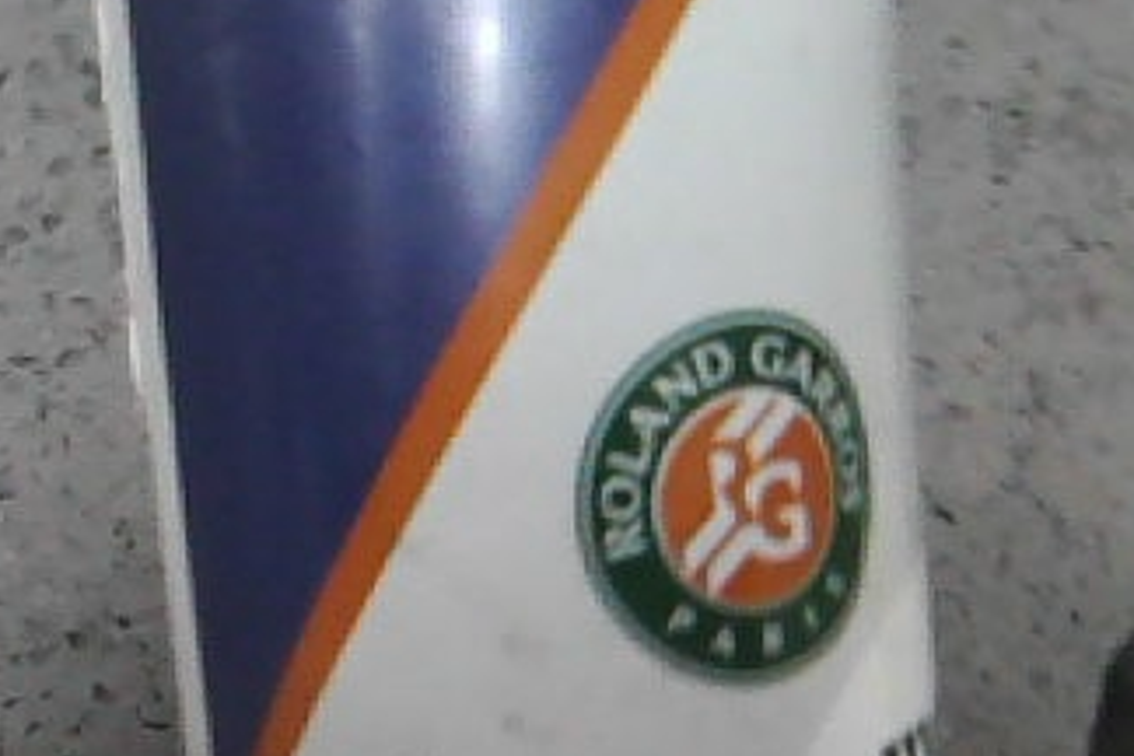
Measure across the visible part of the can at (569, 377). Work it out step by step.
True span ≈ 4.3 cm
Edges: (149, 404), (904, 357)
Span in pixels = √((904 − 149)² + (404 − 357)²) = 756 px
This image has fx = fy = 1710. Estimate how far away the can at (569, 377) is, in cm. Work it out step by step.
Depth = focal length × true span ÷ span in pixels = 1710 × 4.3 ÷ 756 = 9.7 cm
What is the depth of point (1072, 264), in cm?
20.6
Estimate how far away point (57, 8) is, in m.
0.173
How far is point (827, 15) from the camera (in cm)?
9.2
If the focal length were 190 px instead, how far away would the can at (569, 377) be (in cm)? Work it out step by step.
Depth = focal length × true span ÷ span in pixels = 190 × 4.3 ÷ 756 = 1.1 cm
